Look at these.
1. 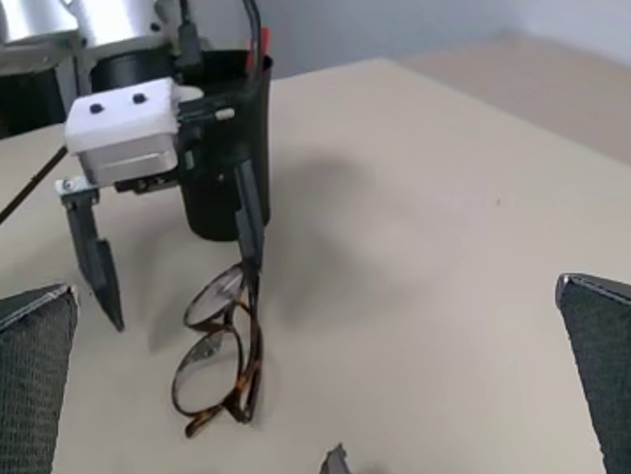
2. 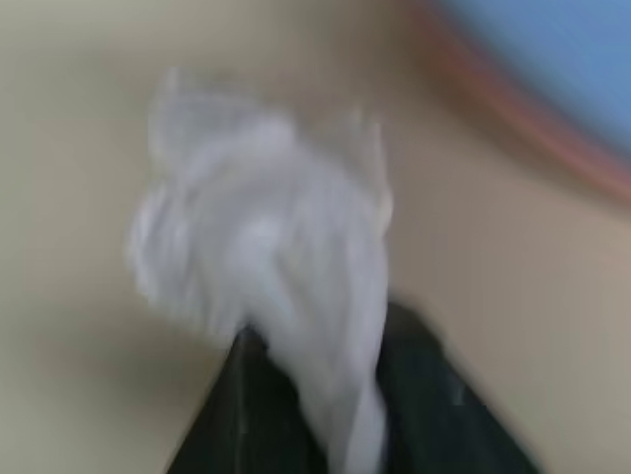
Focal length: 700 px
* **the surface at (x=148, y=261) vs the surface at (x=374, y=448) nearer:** The surface at (x=374, y=448)
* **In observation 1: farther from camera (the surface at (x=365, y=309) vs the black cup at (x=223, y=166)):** The surface at (x=365, y=309)
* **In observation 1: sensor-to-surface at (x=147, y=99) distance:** 0.32 metres
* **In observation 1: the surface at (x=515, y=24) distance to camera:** 0.91 metres
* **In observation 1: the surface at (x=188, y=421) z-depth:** 0.34 metres
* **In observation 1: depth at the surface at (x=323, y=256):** 0.46 metres
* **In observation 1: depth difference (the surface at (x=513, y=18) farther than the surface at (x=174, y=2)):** 0.55 metres
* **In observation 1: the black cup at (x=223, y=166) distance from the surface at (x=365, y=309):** 0.12 metres
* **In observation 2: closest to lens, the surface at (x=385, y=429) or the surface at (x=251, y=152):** The surface at (x=385, y=429)
